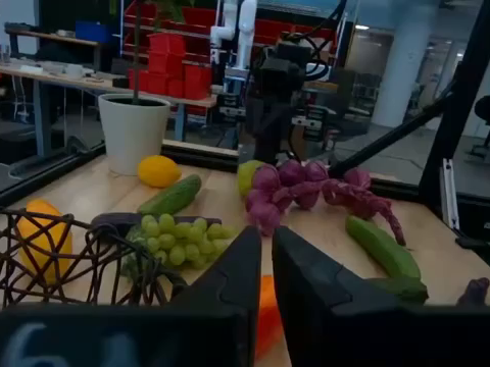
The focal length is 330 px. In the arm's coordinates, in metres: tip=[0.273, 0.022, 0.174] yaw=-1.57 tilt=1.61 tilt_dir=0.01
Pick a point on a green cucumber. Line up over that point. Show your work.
Green cucumber: at (176, 197)
Spot straight below the gripper: below the picture
Error right in the picture ≈ -0.095 m
Error up in the picture ≈ 0.391 m
Picture right, in the arm's axes = (cos(yaw), sin(yaw)) = (cos(-1.57), sin(-1.57)) = (0.001, -1.000)
Picture up, in the arm's axes = (-sin(yaw), cos(yaw)) = (1.000, 0.001)
Move = error right × picture right + error up × picture up = -0.095 × (0.001, -1.000) + 0.391 × (1.000, 0.001) = (0.391, 0.095) m
Target = tip + move = (0.273, 0.022) + (0.391, 0.095) = (0.664, 0.117) m
Distance to move = √(0.391² + 0.095²) = 0.402 m
Lined up before the move (within 0.02 m)? 0.402 ≥ 0.02, so no
